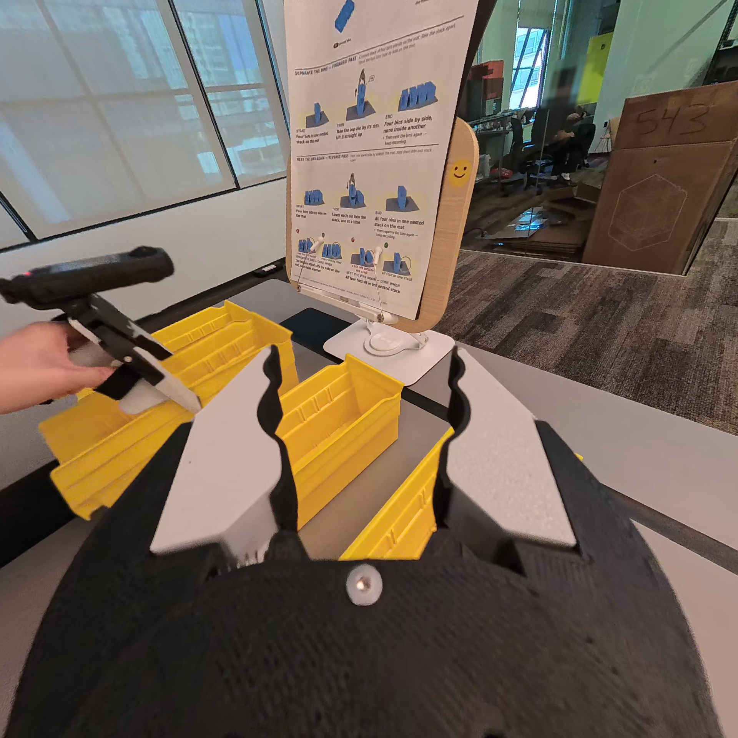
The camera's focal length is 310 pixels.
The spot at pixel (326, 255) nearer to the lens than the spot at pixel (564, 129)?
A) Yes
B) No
A)
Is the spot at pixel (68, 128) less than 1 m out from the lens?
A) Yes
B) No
B)
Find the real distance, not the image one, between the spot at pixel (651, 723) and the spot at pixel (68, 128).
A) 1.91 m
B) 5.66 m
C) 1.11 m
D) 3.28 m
D)
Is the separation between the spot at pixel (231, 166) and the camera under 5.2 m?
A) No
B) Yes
B)
